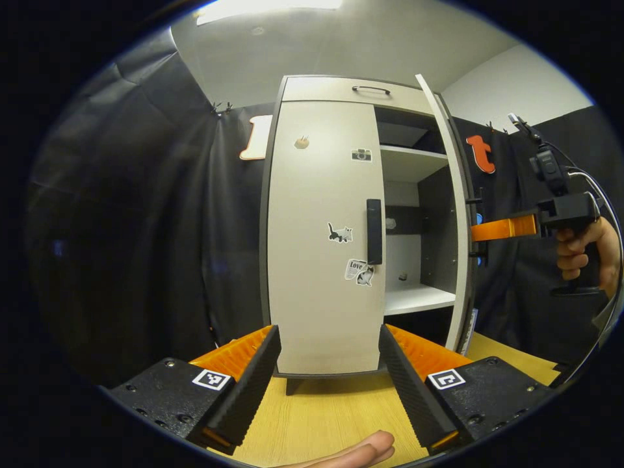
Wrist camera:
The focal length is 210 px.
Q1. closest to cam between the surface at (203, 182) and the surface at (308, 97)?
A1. surface at (308, 97)

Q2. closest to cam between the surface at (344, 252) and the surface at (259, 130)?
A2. surface at (344, 252)

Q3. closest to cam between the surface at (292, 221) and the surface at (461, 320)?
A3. surface at (461, 320)

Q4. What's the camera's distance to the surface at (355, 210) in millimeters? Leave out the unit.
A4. 427

